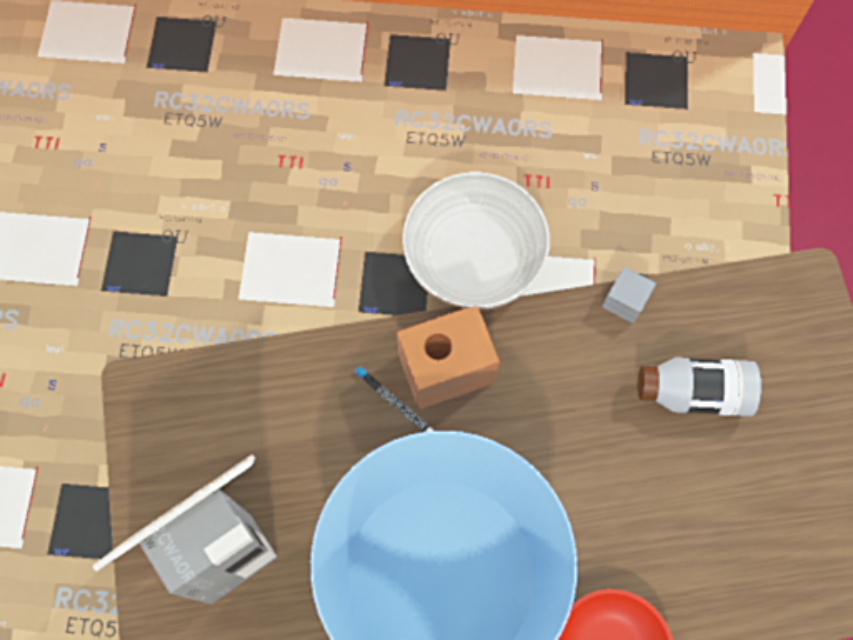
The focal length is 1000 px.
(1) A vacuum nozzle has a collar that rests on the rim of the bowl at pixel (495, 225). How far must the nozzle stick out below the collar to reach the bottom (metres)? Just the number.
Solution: 0.035
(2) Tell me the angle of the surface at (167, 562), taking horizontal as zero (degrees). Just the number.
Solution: 0
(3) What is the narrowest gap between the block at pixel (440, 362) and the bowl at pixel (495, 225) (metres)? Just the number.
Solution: 0.009
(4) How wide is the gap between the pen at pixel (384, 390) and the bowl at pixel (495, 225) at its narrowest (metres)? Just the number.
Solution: 0.089
